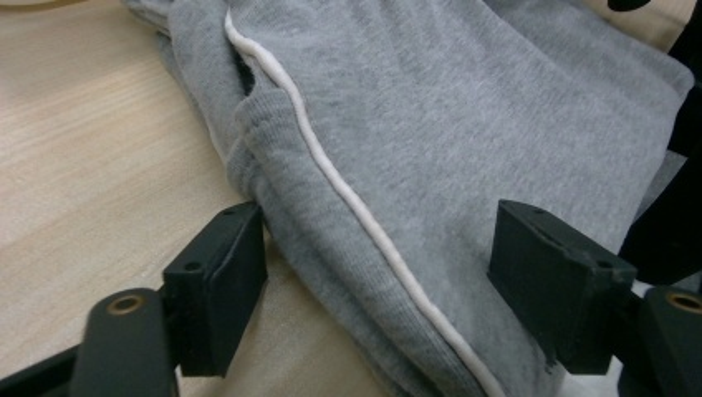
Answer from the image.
Of the pair point x=552, y=111 and the grey shorts at x=431, y=141, the one farther out is point x=552, y=111.
A string stretched from point x=510, y=291 to point x=504, y=83 would measure 0.11 m.
Measured point to point, the grey shorts at x=431, y=141 and point x=570, y=306 are 0.07 m apart.
Between point x=426, y=157 and point x=510, y=291, the one that lies farther from the camera is point x=426, y=157.
The range from the camera to point x=570, y=306 is 0.07 m.
In this image, the depth of point x=472, y=126 is roughly 0.14 m.
The range from the camera to point x=590, y=252 is 0.07 m.
